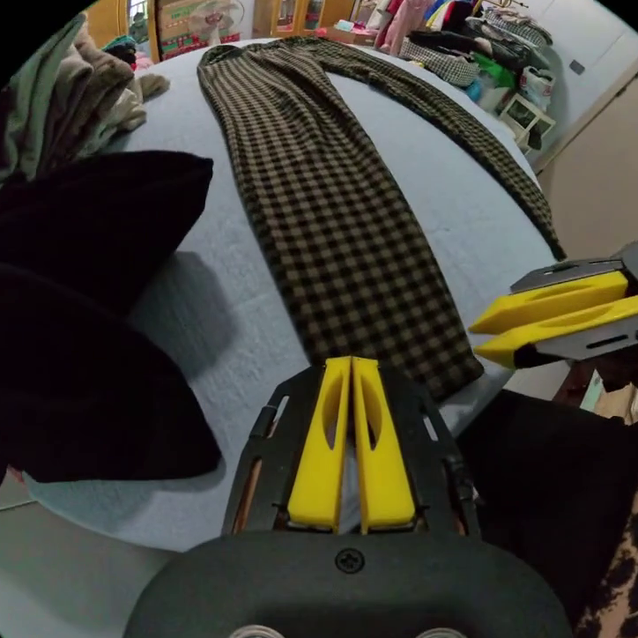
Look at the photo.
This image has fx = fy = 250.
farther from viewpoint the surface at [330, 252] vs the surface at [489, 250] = surface at [489, 250]
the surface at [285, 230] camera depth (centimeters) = 21.2
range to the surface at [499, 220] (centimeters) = 27.1
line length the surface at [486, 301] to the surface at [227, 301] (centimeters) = 24.2
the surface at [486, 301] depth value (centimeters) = 21.8
